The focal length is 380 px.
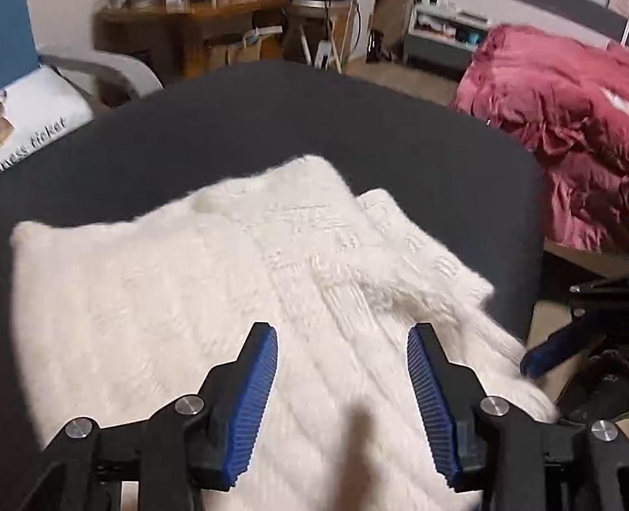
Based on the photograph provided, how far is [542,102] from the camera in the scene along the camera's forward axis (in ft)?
2.366

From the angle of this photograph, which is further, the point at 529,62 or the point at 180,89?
the point at 529,62

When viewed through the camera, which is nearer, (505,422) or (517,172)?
(505,422)

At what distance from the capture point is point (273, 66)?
617 mm

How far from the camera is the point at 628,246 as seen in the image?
733mm

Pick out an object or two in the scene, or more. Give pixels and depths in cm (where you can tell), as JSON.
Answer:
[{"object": "pink quilt", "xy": [569, 119], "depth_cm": 70.4}, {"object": "white knitted sweater", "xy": [251, 293]}]

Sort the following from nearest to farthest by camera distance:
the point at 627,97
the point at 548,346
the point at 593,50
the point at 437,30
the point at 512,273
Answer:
the point at 548,346
the point at 512,273
the point at 627,97
the point at 593,50
the point at 437,30

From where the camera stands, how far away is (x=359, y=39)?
201.7 cm

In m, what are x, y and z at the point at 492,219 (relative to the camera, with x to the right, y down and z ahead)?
(0.180, -0.035, 0.358)

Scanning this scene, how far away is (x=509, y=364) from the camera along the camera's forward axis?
0.549 feet

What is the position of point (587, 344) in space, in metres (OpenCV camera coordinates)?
(0.131, 0.046, 0.149)

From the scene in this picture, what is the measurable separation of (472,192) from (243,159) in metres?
0.251

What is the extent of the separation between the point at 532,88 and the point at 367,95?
1.622 feet

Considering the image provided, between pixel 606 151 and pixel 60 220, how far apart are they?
1.025 meters

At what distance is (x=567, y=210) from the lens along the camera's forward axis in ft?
2.566

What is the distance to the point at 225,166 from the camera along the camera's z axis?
0.384 metres

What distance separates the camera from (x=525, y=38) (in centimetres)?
132.1

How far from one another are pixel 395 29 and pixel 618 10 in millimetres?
1677
